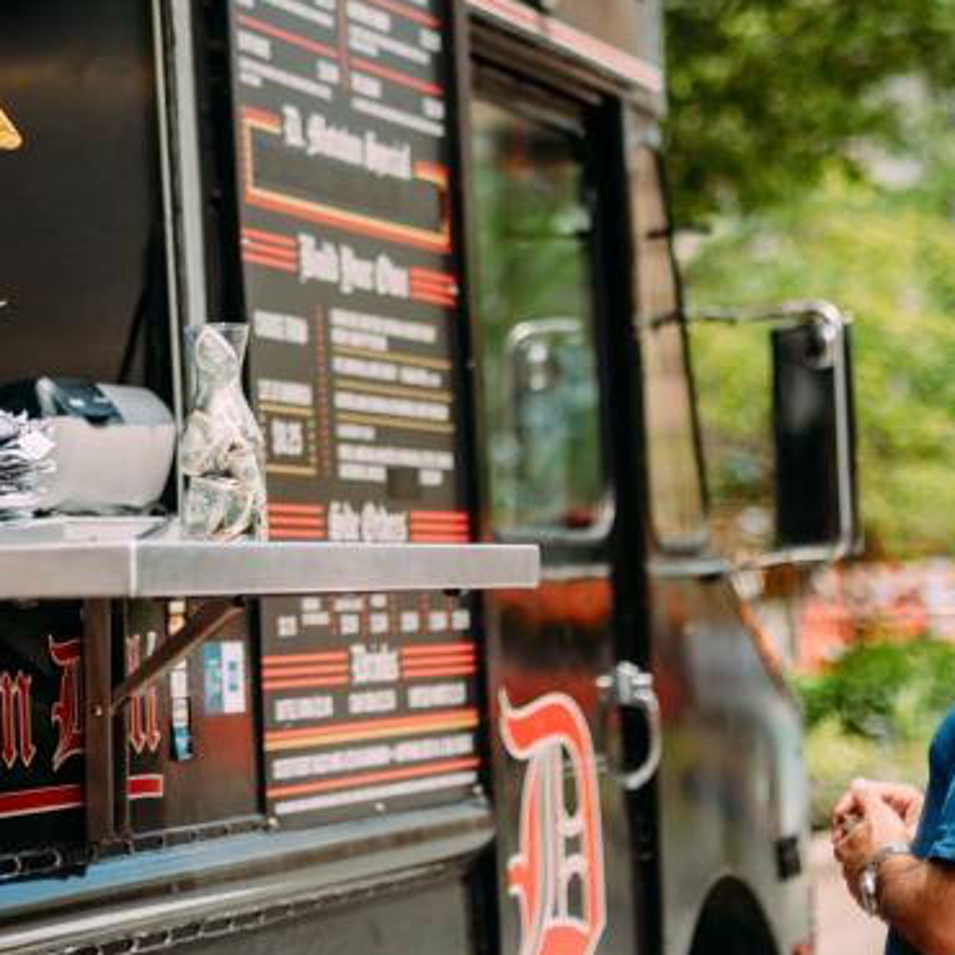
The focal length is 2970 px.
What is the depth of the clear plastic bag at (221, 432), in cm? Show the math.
Opposite edges: (217, 323), (224, 540)
Actual span ≈ 27.8 cm
Apparent span = √((224 - 217)² + (540 - 323)²) = 217 px
Depth = focal length × actual span / apparent span = 2970 × 27.8 / 217 = 380.5 cm
